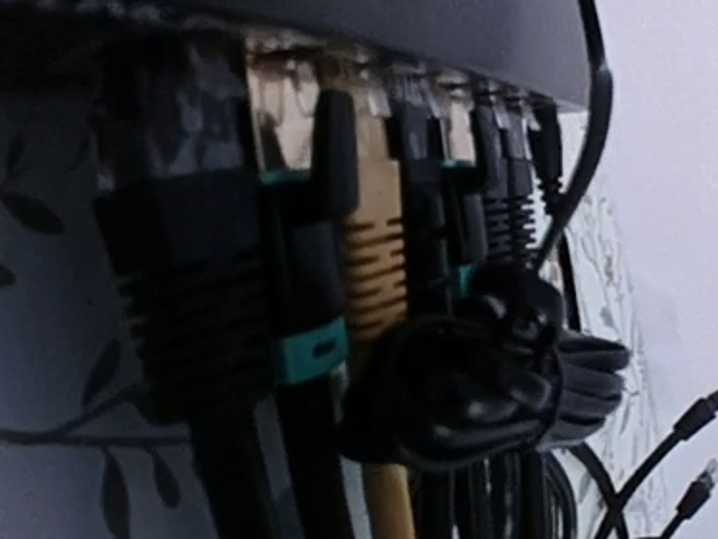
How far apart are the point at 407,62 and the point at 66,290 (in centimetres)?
4.5

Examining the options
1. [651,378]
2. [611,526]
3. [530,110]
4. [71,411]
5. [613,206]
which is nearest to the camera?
[71,411]

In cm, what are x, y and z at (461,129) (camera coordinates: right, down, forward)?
(1.5, -2.1, 9.7)

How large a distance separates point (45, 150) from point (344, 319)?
0.037 m

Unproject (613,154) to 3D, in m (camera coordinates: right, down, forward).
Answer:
(0.113, -0.053, 0.275)

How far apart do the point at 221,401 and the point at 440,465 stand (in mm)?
29

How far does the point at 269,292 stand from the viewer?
6.1 centimetres

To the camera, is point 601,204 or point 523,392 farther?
point 601,204

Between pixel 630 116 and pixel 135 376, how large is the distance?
243 millimetres

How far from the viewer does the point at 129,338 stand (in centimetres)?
7.2

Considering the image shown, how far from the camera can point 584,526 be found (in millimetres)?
247

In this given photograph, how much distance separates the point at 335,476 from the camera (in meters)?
0.073

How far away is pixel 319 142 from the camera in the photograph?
6.5 centimetres

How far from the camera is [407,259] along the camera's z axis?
3.24 inches

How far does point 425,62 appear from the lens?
2.84 inches

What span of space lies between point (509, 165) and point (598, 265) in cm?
17.5

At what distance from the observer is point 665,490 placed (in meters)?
0.505

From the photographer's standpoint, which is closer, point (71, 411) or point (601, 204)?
point (71, 411)

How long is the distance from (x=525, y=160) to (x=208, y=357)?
79 millimetres

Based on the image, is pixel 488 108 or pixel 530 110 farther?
pixel 530 110

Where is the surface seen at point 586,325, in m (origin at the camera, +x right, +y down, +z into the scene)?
(0.090, 0.021, 0.248)

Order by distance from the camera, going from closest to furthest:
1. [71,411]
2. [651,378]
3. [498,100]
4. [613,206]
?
[71,411] < [498,100] < [613,206] < [651,378]

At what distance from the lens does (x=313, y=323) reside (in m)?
0.062
